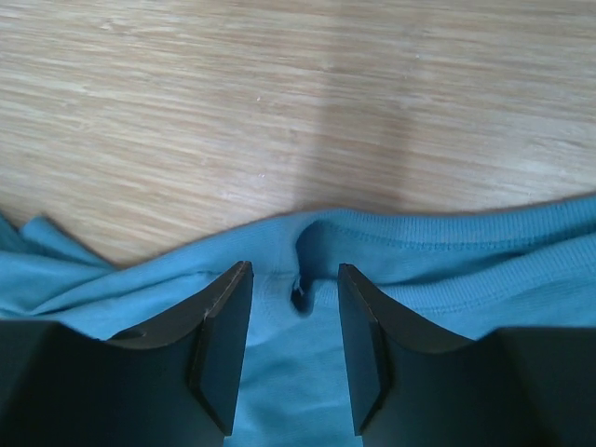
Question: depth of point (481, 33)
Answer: 14.1 centimetres

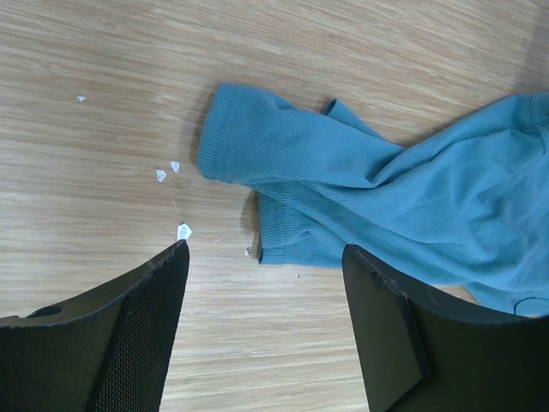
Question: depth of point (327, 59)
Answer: 23.2 centimetres

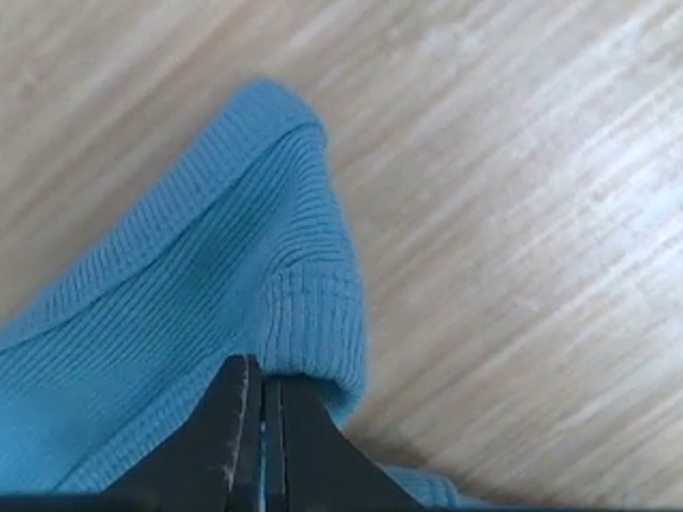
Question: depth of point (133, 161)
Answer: 18.1 centimetres

